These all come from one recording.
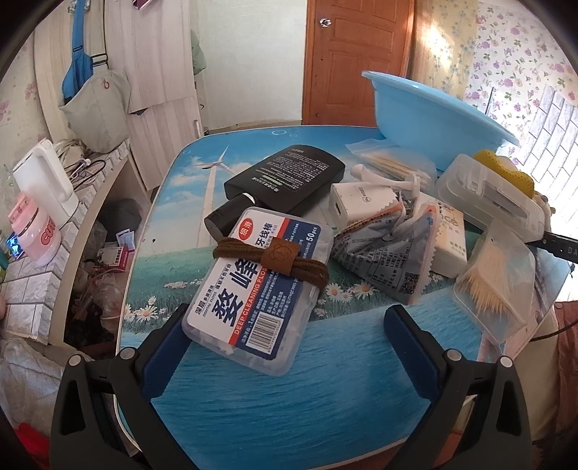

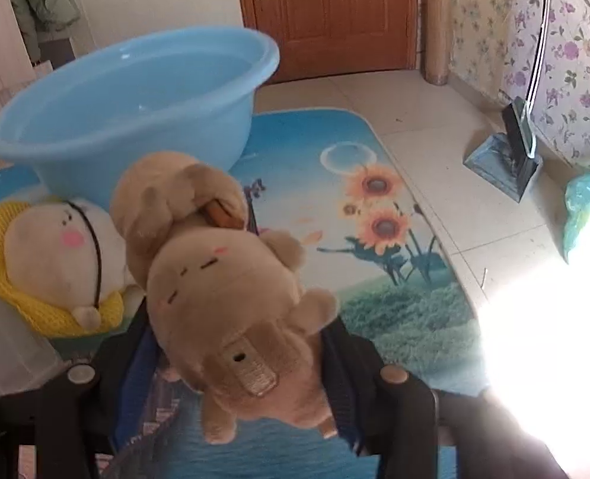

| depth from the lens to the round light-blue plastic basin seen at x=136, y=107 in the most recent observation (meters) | 0.350 |
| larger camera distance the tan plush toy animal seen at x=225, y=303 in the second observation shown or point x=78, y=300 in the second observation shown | point x=78, y=300 in the second observation shown |
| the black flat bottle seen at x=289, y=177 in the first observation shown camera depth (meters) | 0.164 |
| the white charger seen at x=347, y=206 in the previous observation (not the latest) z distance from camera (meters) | 0.138 |
